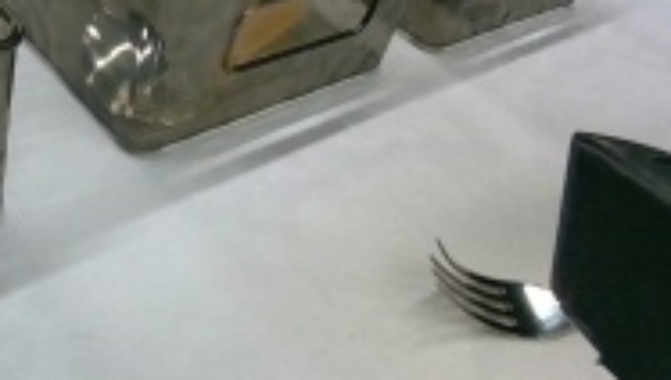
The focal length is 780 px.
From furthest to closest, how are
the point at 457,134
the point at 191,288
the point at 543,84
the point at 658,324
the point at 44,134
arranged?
the point at 543,84
the point at 457,134
the point at 44,134
the point at 191,288
the point at 658,324

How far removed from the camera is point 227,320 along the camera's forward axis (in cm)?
25.0

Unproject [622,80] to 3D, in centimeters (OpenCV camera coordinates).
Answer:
(15.3, -6.1, 44.8)

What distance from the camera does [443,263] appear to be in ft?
0.982

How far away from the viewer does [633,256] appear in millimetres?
94

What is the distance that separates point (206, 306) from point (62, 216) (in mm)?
58

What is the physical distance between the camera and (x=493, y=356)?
276mm

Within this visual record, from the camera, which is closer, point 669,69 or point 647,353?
point 647,353

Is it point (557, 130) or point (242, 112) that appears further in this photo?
point (557, 130)

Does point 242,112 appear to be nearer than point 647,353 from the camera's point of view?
No

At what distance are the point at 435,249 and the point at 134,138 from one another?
120 mm

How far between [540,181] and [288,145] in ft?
0.373

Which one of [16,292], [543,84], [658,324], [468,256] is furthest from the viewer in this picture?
[543,84]

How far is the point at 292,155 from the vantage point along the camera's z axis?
317 millimetres

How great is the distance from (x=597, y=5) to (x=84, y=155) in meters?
0.362

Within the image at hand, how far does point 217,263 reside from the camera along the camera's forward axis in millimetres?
265

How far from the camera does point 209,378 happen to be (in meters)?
0.233

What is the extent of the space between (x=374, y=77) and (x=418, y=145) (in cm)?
4.8

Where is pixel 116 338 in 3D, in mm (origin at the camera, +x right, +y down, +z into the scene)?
(-66, 45, 231)

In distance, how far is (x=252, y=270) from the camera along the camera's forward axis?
10.53 inches

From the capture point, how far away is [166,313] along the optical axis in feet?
0.800

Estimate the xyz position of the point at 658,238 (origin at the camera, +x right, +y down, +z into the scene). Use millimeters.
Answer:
(34, 5, 90)

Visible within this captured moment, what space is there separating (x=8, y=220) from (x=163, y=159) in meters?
0.065
